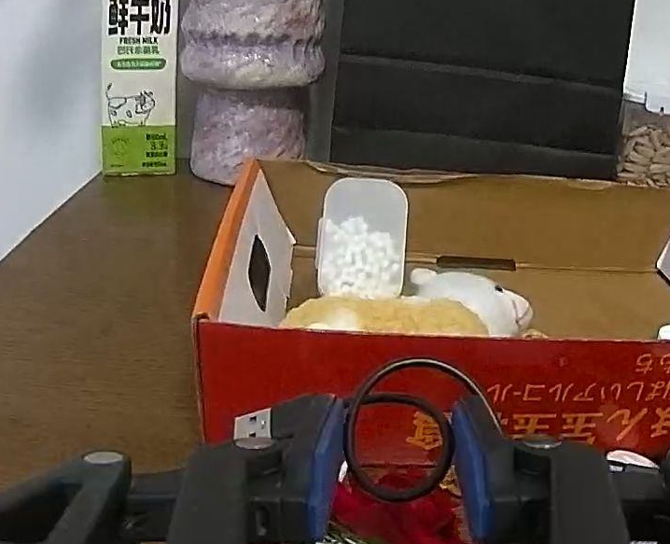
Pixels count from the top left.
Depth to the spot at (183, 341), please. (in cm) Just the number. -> 39.2
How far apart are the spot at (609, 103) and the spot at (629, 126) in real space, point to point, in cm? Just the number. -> 3.6
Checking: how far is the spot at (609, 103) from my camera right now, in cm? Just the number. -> 57.4
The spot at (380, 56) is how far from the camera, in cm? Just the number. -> 58.2
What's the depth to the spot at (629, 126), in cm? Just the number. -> 59.1
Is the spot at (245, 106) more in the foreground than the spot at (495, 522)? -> No.
